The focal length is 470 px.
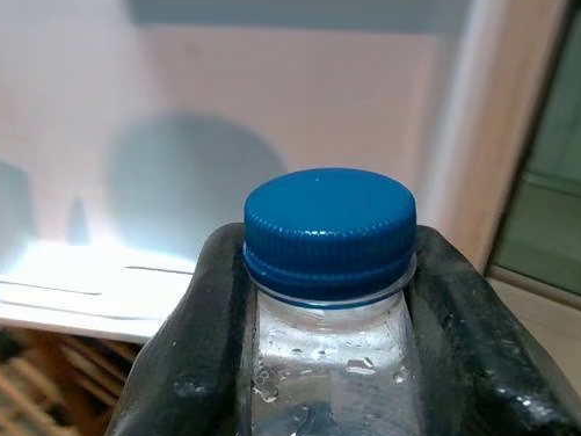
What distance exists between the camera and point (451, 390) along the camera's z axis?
0.06 m

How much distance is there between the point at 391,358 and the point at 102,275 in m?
0.27

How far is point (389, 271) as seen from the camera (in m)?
0.07

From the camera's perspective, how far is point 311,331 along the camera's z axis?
0.08m

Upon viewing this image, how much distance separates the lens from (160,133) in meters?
0.29

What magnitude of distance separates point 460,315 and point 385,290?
0.041 ft

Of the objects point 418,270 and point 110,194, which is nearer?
point 418,270

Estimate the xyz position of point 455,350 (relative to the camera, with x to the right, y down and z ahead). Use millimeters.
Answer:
(23, 18, 64)

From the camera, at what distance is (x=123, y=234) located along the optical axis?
0.33m

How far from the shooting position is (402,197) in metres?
0.08

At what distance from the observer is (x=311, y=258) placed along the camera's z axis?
0.225ft

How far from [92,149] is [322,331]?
10.72 inches

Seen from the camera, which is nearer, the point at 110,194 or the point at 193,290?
the point at 193,290

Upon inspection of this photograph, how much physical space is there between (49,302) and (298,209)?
0.27 metres

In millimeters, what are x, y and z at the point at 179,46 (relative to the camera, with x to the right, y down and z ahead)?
(-61, -93, 255)

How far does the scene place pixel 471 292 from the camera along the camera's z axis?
7.0 cm

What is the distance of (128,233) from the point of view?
0.33 m

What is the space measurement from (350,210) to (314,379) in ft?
0.09

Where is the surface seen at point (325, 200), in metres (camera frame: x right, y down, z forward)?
(0.006, -0.003, 0.077)

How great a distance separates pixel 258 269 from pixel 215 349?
0.65 inches

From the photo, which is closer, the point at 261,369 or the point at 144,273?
the point at 261,369
